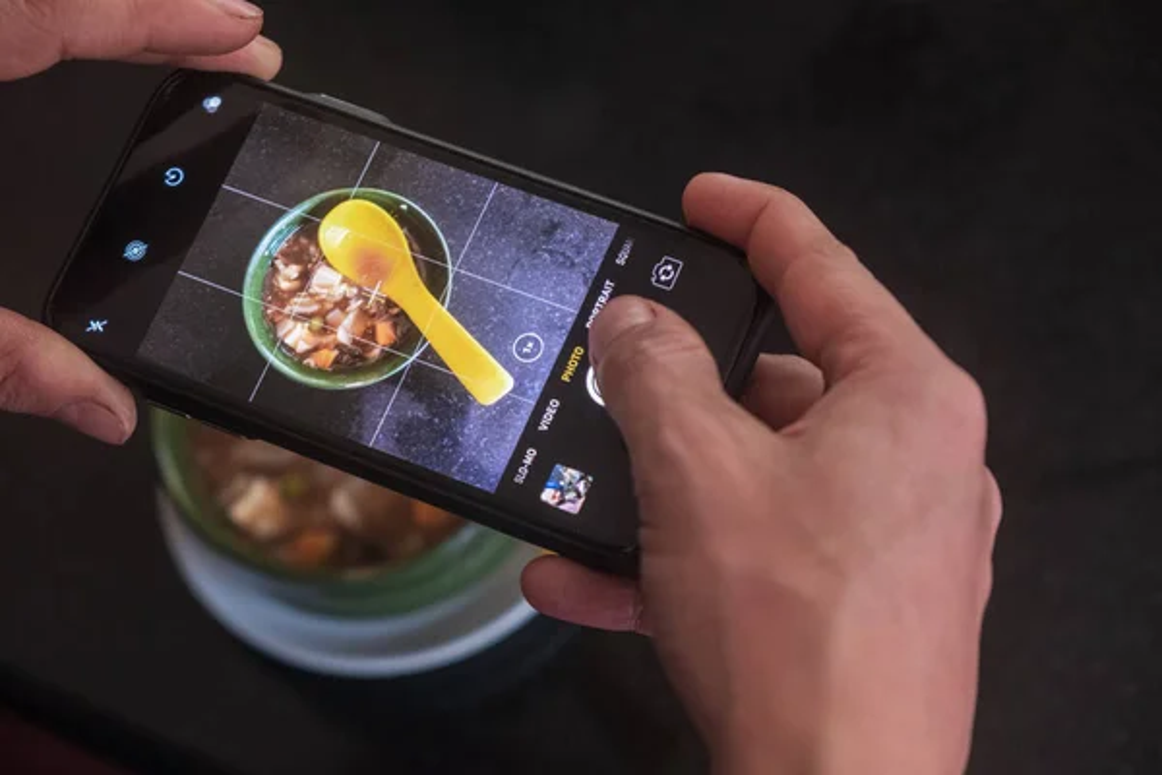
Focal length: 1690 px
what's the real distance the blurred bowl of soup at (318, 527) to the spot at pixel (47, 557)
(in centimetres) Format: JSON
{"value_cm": 9.0}
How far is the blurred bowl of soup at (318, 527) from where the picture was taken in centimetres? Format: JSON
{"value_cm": 50.5}
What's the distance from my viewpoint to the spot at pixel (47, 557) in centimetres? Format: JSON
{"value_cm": 52.5}
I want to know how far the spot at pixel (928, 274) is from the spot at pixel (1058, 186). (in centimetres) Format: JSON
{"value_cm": 5.3}
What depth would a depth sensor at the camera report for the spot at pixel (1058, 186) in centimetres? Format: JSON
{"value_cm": 54.7}
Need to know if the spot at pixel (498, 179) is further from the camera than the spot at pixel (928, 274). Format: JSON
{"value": false}
